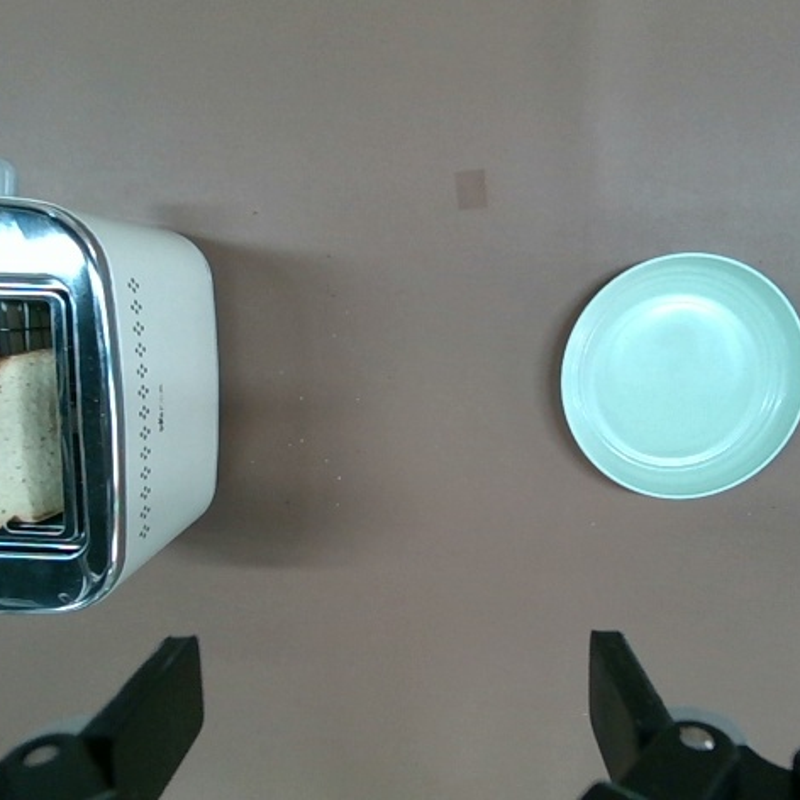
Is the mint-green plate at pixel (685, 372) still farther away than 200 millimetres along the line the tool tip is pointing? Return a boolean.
True
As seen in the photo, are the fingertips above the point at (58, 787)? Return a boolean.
True.
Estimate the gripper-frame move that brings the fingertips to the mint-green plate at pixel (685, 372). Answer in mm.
The fingertips will meet the mint-green plate at pixel (685, 372) after a gripper-frame move of 211 millimetres right, 52 millimetres up and 381 millimetres forward.
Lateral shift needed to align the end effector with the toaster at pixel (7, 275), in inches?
It comes to 9.1 inches left.
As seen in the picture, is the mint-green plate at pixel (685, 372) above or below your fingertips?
In the picture, the mint-green plate at pixel (685, 372) is above the fingertips.
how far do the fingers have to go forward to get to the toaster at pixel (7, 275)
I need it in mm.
About 210 millimetres along the axis.
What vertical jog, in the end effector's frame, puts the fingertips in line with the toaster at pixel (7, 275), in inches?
In the tool frame, the vertical correction needed to align with the toaster at pixel (7, 275) is 4.5 inches up.
